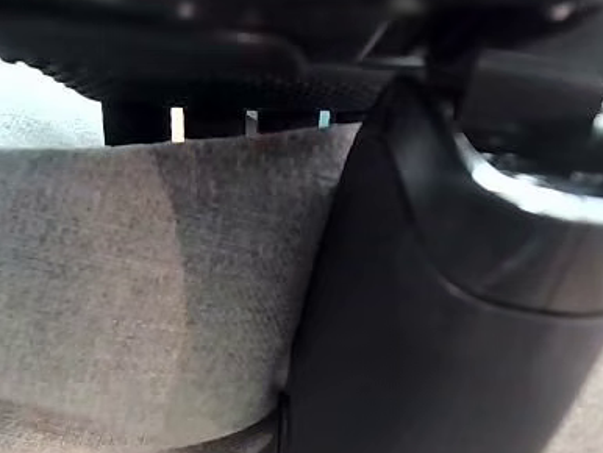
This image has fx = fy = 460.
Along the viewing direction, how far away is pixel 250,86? It's about 6.4 centimeters away.
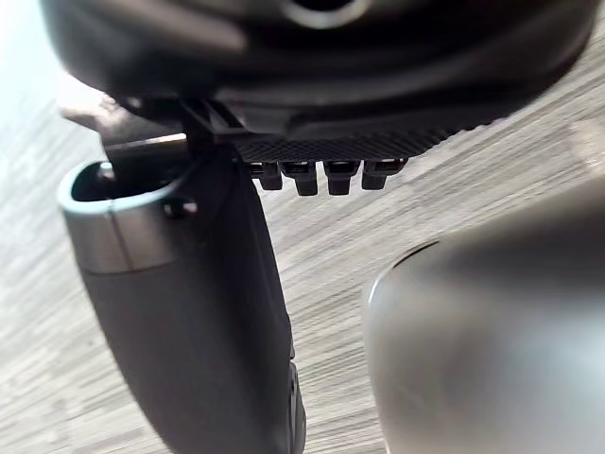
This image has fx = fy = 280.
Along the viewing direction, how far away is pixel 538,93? It's about 5.6 centimeters away.
